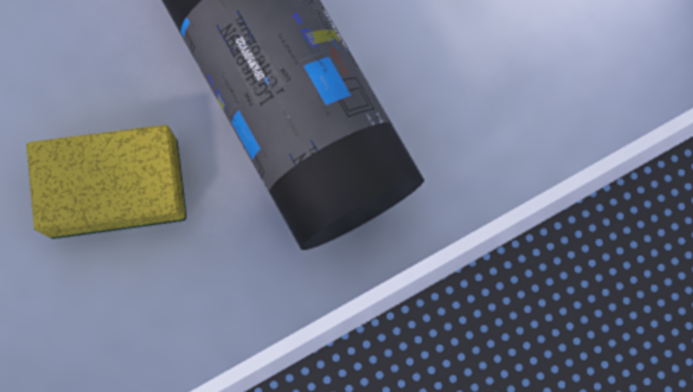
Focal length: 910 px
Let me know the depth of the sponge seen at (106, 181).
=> The range from the camera to the sponge seen at (106, 181) is 0.573 metres.
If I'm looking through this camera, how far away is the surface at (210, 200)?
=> The camera sees the surface at (210, 200) at a depth of 0.608 metres.
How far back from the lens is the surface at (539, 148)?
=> From the lens, the surface at (539, 148) is about 0.621 metres away.
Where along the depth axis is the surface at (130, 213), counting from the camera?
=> The surface at (130, 213) has a depth from the camera of 0.570 metres.
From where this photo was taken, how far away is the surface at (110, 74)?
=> Measured from the camera, the surface at (110, 74) is 0.623 metres away.
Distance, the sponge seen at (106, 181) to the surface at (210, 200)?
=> The real-world distance between the sponge seen at (106, 181) and the surface at (210, 200) is approximately 0.069 metres.
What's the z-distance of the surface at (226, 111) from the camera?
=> The distance from the camera to the surface at (226, 111) comes out to 0.565 metres.
